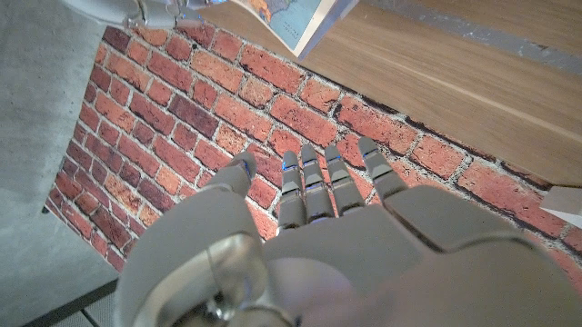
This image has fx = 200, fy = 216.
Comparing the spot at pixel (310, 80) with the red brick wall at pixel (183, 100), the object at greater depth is the red brick wall at pixel (183, 100).
